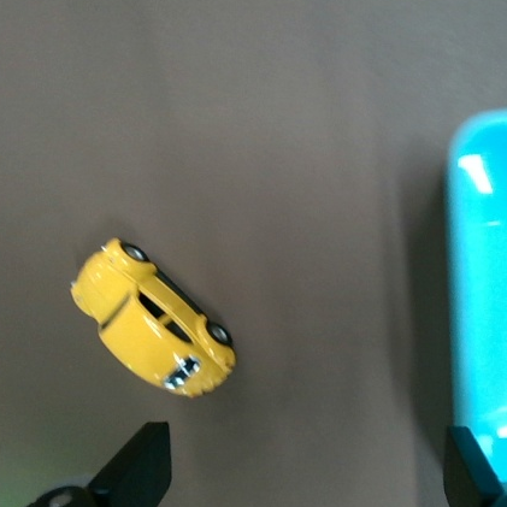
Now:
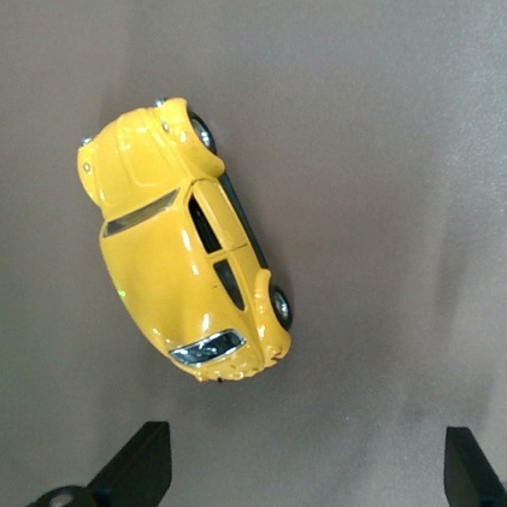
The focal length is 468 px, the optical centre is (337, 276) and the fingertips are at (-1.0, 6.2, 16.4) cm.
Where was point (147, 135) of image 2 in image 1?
[103, 268]
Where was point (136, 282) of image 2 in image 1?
[129, 352]
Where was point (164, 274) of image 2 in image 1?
[141, 341]
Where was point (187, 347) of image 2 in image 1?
[170, 377]
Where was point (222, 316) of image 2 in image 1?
[181, 352]
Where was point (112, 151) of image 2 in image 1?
[88, 283]
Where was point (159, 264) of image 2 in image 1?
[136, 336]
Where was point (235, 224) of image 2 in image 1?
[172, 296]
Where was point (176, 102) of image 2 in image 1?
[113, 243]
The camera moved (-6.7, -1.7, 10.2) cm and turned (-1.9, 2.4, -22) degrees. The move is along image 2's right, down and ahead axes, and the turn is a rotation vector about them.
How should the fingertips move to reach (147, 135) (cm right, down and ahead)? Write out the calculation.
Same point in image 1: (103, 268)
Lens distortion: small
Corrected for the turn = (103, 268) rotated by (1.9, -2.4, 22) degrees = (101, 159)
Shift in x = 101 - 147 = -46 px
Pixels from centre = 101 - 337 = -236 px
Depth = (focal length × move right - pixels from centre × move ahead) / shift = (468 × (-6.7) - (-236) × 10.2) / (-46) = (-3135.6 - (-2407.2)) / (-46) = -728.4 / (-46) = 15.8 cm
Right of the camera = (x - centre x) × depth / focal length = (147 - 337) × 15.8 / 468 = -6.4 cm
Down from the camera = (y - centre y) × depth / focal length = (135 - 276) × 15.8 / 468 = -4.8 cm
Offset = (right, down, depth) - fingertips = (-6.4, -4.8, 15.8) - (-1.0, 6.2, 16.4) = (-5.4, -11.0, -0.6) cm
Between the fingers? no
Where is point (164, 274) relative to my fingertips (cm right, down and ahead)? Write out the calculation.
Same point in image 1: (141, 341)
Lens distortion: small
Corrected for the turn = (141, 341) rotated by (1.9, -2.4, 22) degrees = (111, 244)
Shift in x = 111 - 164 = -53 px
Pixels from centre = 111 - 337 = -226 px
Depth = (focal length × move right - pixels from centre × move ahead) / shift = (468 × (-6.7) - (-226) × 10.2) / (-53) = (-3135.6 - (-2305.2)) / (-53) = -830.4 / (-53) = 15.7 cm
Right of the camera = (x - centre x) × depth / focal length = (164 - 337) × 15.7 / 468 = -5.8 cm
Down from the camera = (y - centre y) × depth / focal length = (274 - 276) × 15.7 / 468 = -0.1 cm
Offset = (right, down, depth) - fingertips = (-5.8, -0.1, 15.7) - (-1.0, 6.2, 16.4) = (-4.8, -6.3, -0.7) cm
Between the fingers? no
